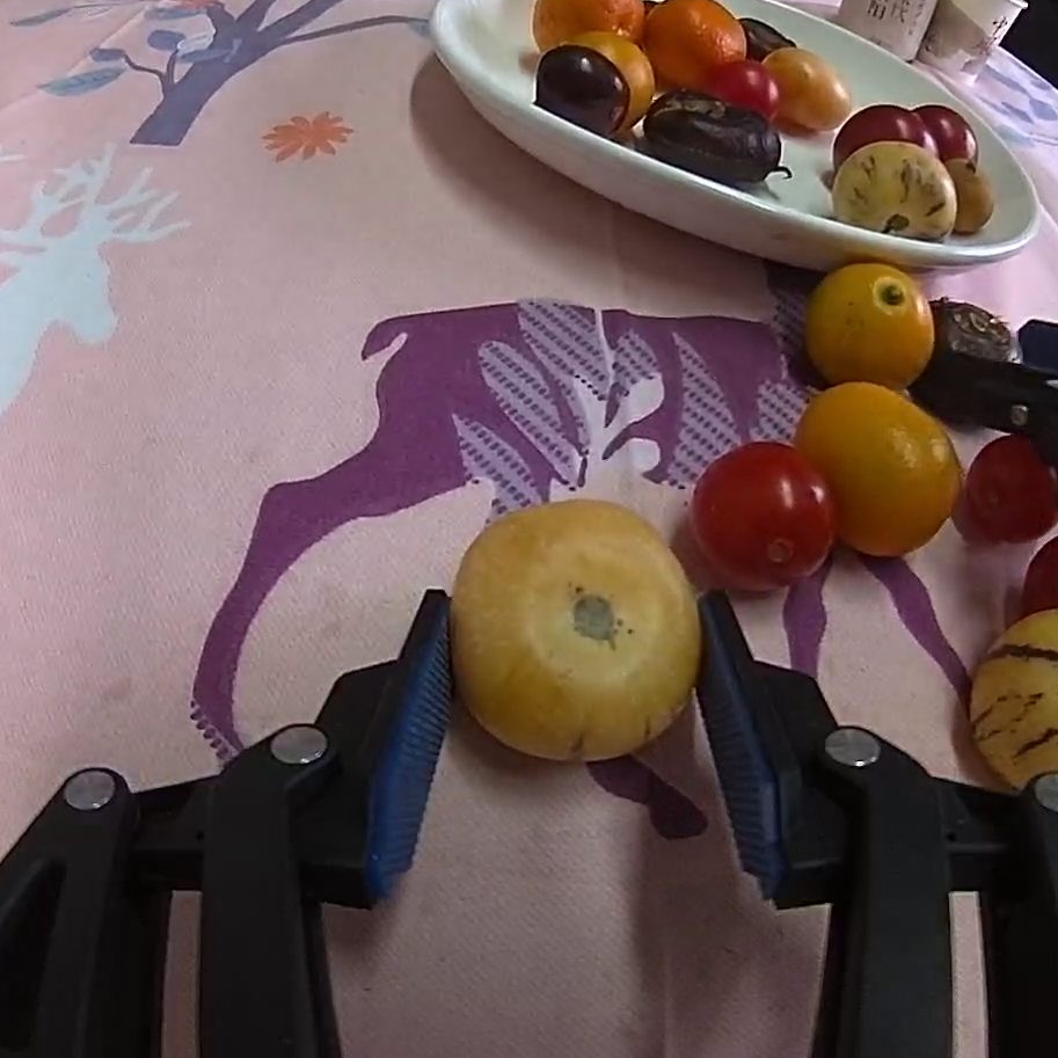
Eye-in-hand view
Q1. nearer the camera? the dark wrinkled fruit @ <581, 85> or the white oval plate
A1. the dark wrinkled fruit

Q2. I'm curious how wide the pale yellow round fruit @ <574, 618> is.
A2. roughly 0.038 m

Q3. How far from the pale yellow round fruit @ <574, 618> is the dark wrinkled fruit @ <581, 85>?
A3. roughly 0.152 m

Q4. Compute the norm of the vector from the striped yellow fruit @ <1057, 691> to the white oval plate @ <483, 16>.
A4. roughly 0.300 m

